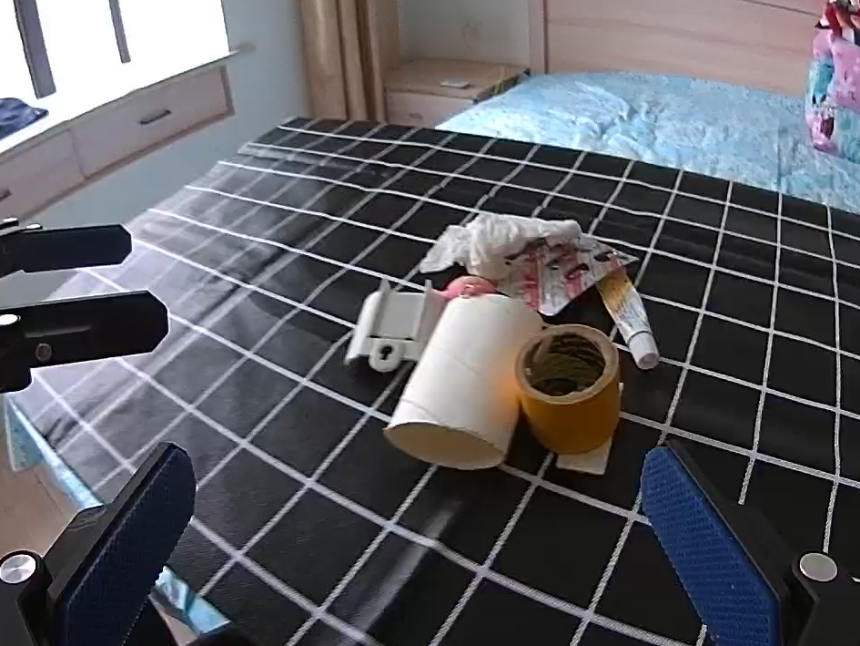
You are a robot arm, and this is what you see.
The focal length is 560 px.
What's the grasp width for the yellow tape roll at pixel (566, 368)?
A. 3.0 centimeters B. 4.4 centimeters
B. 4.4 centimeters
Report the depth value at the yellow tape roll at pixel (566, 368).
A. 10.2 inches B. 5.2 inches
A. 10.2 inches
